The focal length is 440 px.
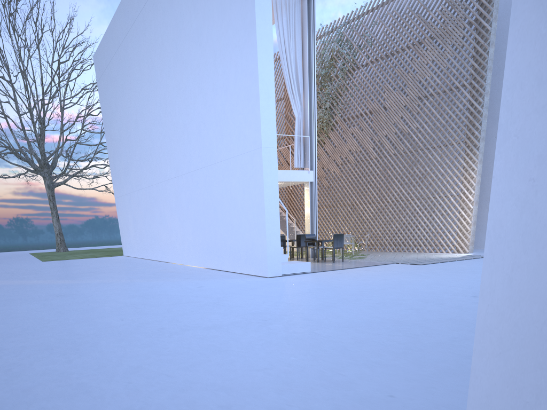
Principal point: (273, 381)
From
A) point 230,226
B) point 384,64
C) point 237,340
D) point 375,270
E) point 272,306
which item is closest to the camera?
point 237,340

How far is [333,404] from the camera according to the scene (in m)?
1.53

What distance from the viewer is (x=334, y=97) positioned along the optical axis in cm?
864

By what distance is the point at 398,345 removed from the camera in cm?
219

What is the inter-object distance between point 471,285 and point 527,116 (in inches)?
145

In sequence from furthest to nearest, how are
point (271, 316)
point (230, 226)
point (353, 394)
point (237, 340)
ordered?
point (230, 226) → point (271, 316) → point (237, 340) → point (353, 394)

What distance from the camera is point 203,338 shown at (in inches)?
99.0

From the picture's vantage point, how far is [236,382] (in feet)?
5.86

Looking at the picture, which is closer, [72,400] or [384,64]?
[72,400]

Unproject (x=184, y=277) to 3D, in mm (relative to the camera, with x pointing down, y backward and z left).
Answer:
(-1363, -5742, 1169)

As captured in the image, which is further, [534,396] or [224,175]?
[224,175]

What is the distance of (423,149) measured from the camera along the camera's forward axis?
742cm

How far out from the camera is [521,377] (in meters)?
0.66

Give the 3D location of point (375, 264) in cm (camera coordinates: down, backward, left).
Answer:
(-163, -611, -141)

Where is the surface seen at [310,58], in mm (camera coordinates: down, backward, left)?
(-4952, -6731, -560)

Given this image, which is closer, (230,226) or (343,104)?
(230,226)

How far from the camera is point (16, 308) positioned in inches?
153

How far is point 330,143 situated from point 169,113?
3607 millimetres

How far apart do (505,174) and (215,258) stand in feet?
20.1

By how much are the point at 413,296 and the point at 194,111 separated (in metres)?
4.46

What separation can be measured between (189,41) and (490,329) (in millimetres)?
6776

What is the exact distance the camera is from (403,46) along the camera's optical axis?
23.9ft

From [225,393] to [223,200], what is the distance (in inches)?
190
